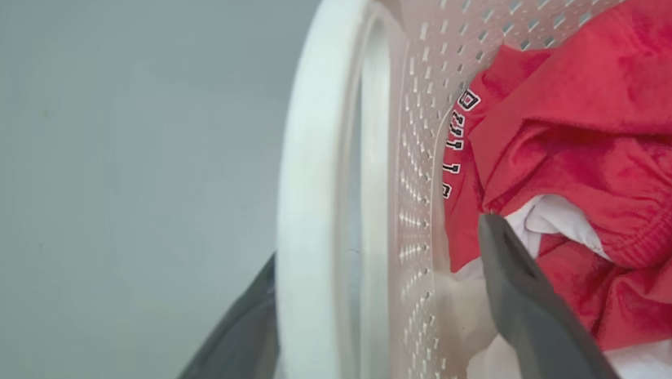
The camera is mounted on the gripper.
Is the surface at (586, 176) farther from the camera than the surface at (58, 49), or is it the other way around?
surface at (58, 49)
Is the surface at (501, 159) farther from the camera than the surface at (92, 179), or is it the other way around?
surface at (92, 179)
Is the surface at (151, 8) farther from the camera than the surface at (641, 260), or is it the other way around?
surface at (151, 8)
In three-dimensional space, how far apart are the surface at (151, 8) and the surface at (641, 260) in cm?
32.0
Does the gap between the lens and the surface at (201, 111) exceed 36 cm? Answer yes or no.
No.
